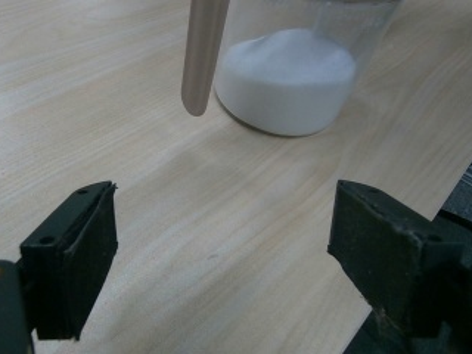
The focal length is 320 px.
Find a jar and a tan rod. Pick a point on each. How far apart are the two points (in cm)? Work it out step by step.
Jar: pixel (288, 81), depth ≈ 15.4 cm
Tan rod: pixel (204, 56), depth ≈ 13.1 cm
Difference across the image ≈ 4.1 cm
Depth difference = 15.4 - 13.1 = 2.3 cm
Distance = sqrt(difference across the image^2 + depth difference^2) = sqrt(4.1^2 + 2.3^2) = 4.7 cm
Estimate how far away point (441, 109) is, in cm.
21.2
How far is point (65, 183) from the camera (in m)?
0.148
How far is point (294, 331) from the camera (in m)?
0.117
